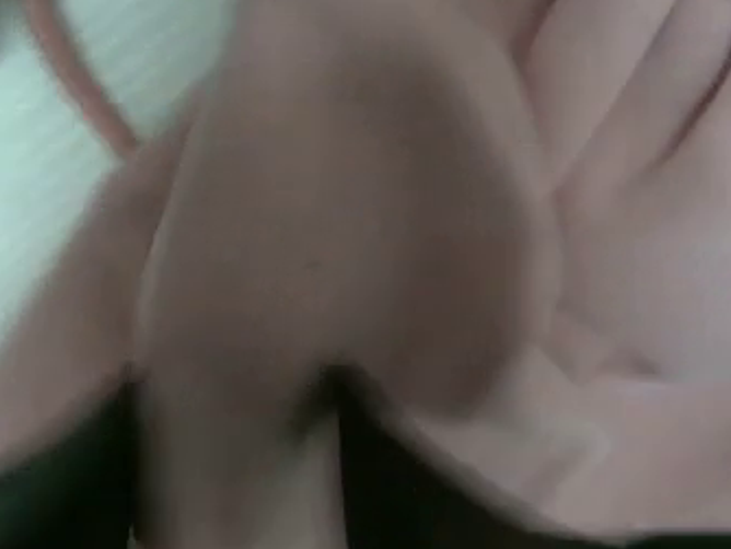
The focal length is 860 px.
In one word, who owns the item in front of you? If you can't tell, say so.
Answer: Unknown
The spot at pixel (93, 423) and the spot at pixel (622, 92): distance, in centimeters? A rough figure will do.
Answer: 13 cm
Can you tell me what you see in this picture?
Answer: I see a blurry close-up of soft, pinkish material filling most of the view, with a thin reddish cord and a pale surface at the upper left and dark areas along the bottom.
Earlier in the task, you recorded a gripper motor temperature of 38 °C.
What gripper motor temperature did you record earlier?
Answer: I recorded a gripper motor temperature of 38 °C.
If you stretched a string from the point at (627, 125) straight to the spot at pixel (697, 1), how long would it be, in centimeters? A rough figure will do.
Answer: 3 cm
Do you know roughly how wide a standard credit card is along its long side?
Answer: A standard credit card is about 8.6 centimetres along its long side.
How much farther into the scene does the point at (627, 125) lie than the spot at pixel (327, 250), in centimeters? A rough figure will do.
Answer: 3 cm
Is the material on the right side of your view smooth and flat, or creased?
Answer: It is creased, with several folds running through it.
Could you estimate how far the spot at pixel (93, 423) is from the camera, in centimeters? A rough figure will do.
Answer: 11 cm
